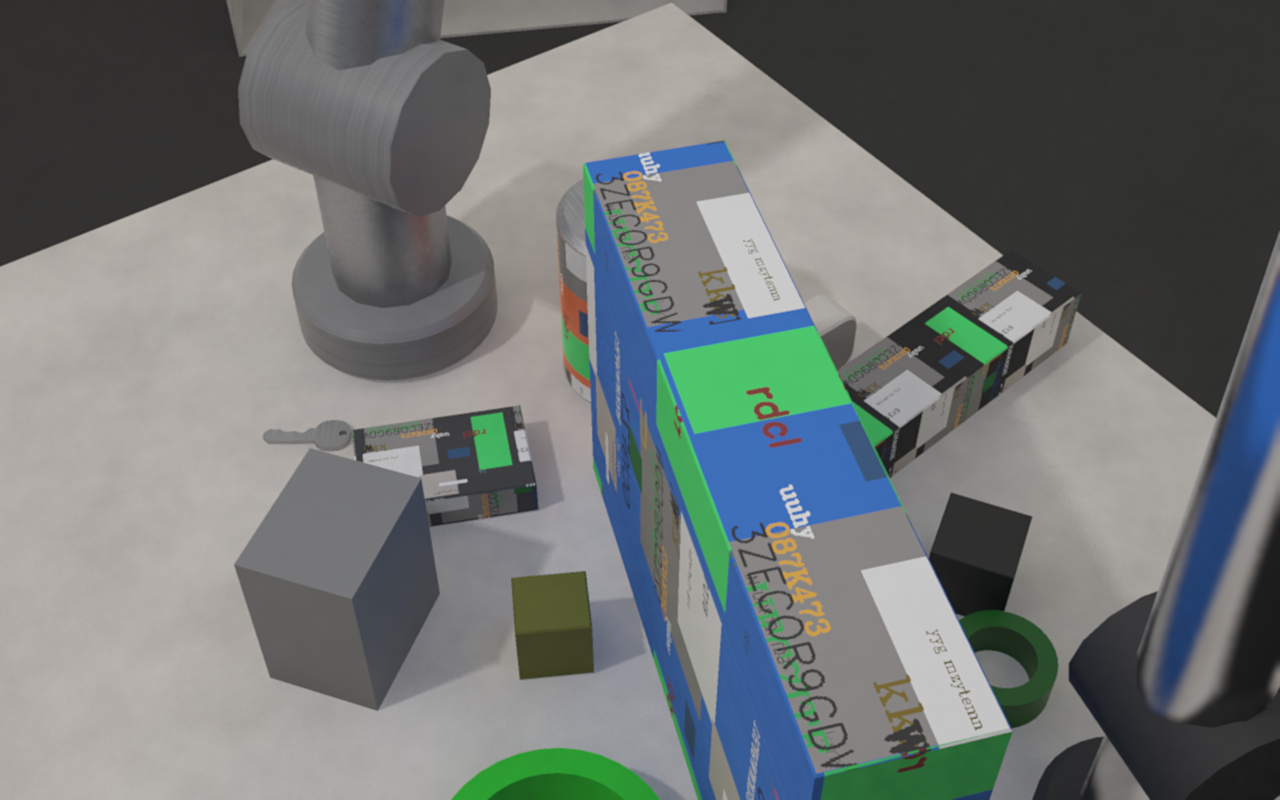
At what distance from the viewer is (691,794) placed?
643 mm

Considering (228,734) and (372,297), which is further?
(372,297)

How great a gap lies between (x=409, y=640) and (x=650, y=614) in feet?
0.363

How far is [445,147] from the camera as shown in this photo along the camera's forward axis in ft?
2.406

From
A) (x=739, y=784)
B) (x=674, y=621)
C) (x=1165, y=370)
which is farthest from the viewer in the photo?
(x=1165, y=370)

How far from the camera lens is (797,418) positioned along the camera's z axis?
1.733 ft

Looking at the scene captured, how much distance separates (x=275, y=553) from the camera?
0.626 meters

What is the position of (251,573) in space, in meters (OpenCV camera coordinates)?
(-0.158, 0.071, 0.622)

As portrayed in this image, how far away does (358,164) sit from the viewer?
2.319 ft

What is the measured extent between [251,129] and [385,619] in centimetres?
24.9

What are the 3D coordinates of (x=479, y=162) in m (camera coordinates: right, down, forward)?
(-0.098, -0.146, 0.936)

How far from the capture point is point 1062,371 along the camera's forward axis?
0.814 metres

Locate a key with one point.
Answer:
(317, 436)

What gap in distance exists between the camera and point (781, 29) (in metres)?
2.600

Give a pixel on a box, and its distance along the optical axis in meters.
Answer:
(459,462), 0.743 meters

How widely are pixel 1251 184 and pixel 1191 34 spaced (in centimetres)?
40.2

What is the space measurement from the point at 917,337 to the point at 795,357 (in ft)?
0.800

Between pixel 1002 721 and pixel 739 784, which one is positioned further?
pixel 739 784

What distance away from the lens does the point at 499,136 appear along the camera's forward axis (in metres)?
0.954
